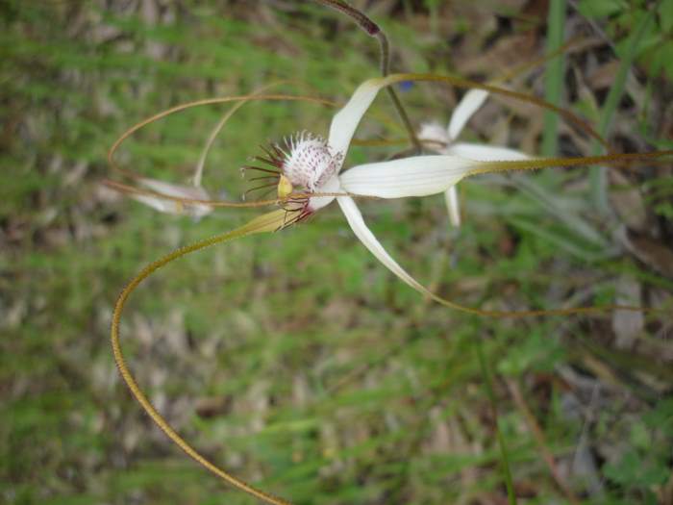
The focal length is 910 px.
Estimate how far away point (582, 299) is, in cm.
32.7
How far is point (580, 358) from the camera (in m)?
0.329
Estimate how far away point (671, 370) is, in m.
0.291
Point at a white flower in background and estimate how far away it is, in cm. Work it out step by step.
Position in the image: (462, 149)
Opposite edges: (459, 225), (467, 91)
Apparent size = √((467 - 459)² + (225 - 91)²) = 134 px
True size ≈ 3.7 cm
Distance = focal length × true size / apparent size = 910 × 3.7 / 134 = 25.1 cm
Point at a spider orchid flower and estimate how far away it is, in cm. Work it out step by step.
Position in the image: (364, 179)
Opposite edges: (245, 167), (524, 158)
Apparent size = √((524 - 245)² + (167 - 158)²) = 279 px
True size ≈ 6.3 cm
Distance = focal length × true size / apparent size = 910 × 6.3 / 279 = 20.5 cm
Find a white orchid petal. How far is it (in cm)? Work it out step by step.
Position in the image: (407, 176)
Opposite edges: (341, 184), (480, 164)
Apparent size = √((480 - 341)² + (184 - 164)²) = 140 px
True size ≈ 3.0 cm
Distance = focal length × true size / apparent size = 910 × 3.0 / 140 = 19.5 cm
